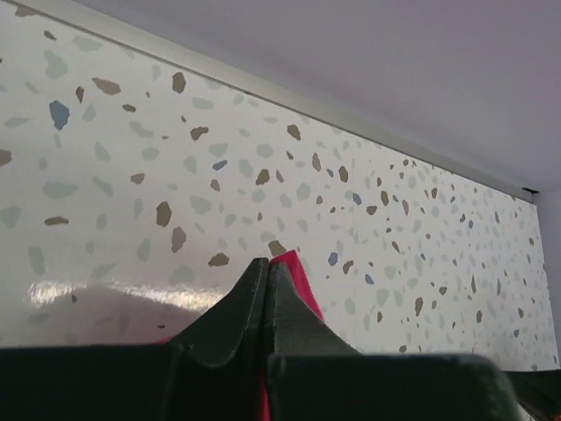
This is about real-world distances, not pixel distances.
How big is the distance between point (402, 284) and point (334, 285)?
110mm

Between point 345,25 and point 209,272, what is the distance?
0.24m

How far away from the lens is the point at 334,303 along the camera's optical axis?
15.80 inches

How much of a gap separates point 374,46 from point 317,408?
1.229 feet

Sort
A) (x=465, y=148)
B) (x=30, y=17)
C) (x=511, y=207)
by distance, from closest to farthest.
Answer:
(x=30, y=17) → (x=465, y=148) → (x=511, y=207)

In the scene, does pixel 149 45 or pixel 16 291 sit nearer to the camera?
pixel 16 291

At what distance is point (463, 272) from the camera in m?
0.55

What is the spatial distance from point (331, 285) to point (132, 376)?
0.38 m

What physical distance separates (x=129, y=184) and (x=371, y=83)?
26.8cm

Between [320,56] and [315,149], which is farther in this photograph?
[315,149]

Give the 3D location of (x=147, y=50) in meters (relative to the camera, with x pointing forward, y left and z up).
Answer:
(0.338, 0.115, 0.138)

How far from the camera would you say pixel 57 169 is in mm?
277

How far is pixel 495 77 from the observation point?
1.293 ft

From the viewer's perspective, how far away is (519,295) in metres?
0.64

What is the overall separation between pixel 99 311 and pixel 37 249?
5.8 centimetres

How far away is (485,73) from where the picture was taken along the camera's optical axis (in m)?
0.39

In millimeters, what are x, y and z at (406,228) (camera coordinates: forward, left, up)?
(492, -159, -23)

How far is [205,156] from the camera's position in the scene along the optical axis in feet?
1.14

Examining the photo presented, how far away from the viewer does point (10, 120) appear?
0.27 m

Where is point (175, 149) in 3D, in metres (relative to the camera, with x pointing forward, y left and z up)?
(0.331, 0.088, 0.051)

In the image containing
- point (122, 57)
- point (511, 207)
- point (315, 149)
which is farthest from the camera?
point (511, 207)

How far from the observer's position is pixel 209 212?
0.34 m
